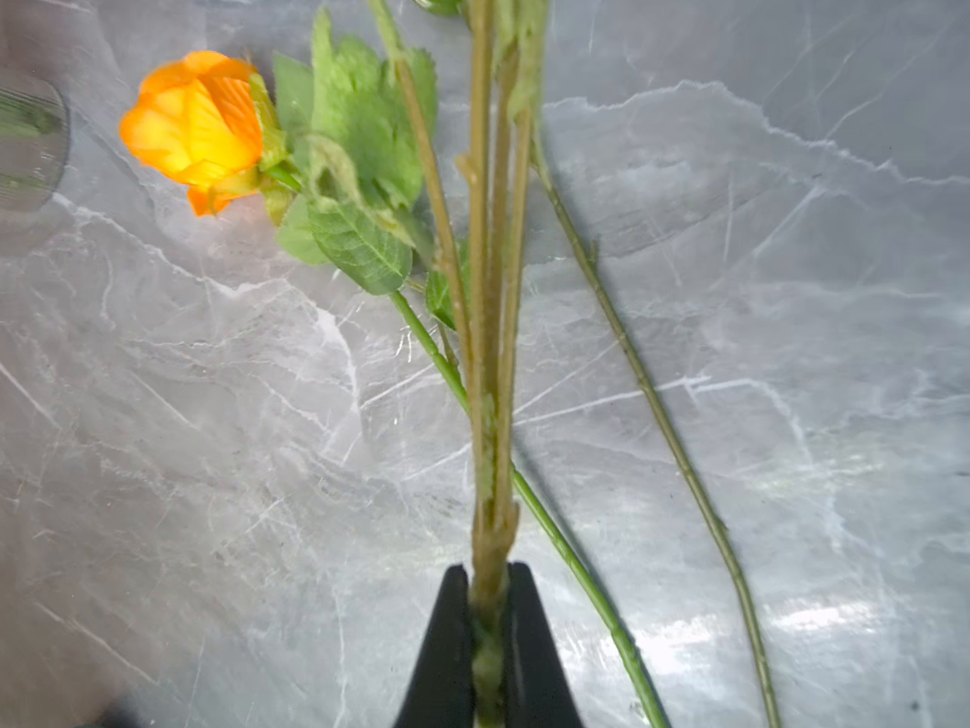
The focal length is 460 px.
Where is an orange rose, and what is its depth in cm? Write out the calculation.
Location: (191, 129)
Edges: (163, 174), (249, 83)
Apparent span = √((249 − 163)² + (174 − 83)²) = 125 px
True span ≈ 5.7 cm
Distance = focal length × true span ÷ apparent span = 460 × 5.7 ÷ 125 = 21.0 cm
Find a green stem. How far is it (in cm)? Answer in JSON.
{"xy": [629, 655], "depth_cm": 17.8}
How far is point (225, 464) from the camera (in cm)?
25.6
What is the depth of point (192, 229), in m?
0.270
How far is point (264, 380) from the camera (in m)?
0.248
